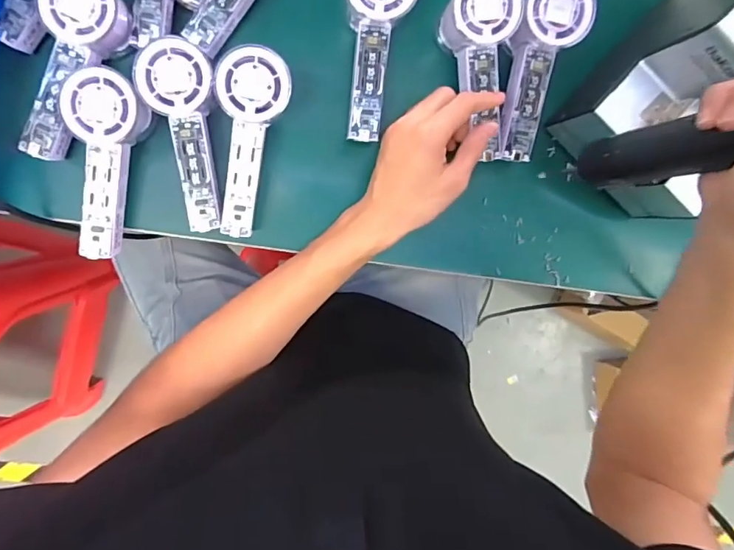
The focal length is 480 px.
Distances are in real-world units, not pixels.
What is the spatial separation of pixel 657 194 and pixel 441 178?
0.18 meters

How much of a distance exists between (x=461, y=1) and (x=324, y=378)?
1.088 feet

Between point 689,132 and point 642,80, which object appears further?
point 642,80

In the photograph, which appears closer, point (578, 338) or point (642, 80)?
point (642, 80)

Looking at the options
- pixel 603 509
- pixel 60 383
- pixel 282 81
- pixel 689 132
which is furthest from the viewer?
pixel 60 383

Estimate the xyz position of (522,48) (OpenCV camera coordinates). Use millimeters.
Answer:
(132, -194, 411)

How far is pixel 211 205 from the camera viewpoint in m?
0.39

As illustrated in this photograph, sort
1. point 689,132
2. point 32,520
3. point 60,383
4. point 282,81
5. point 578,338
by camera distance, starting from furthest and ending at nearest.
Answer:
point 578,338 > point 60,383 > point 282,81 > point 689,132 > point 32,520

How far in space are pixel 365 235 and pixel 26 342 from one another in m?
1.17

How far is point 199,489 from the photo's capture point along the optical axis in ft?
0.87

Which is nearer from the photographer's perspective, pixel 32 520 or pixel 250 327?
pixel 32 520

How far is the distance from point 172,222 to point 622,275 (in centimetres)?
43.6

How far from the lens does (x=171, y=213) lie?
1.406 feet

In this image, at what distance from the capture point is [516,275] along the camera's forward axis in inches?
19.62

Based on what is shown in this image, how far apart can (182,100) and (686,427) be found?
1.420 feet

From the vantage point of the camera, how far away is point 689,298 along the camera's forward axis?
316mm

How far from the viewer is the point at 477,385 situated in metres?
1.32

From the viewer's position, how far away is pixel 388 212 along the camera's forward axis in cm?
39.2

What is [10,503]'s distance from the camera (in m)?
0.24

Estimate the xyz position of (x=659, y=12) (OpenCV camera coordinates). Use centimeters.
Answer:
(26.7, -24.2, 44.8)

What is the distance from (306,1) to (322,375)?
0.34 m

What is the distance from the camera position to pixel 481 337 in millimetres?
1327

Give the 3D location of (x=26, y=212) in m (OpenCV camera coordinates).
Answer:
(-0.293, -0.054, 0.390)
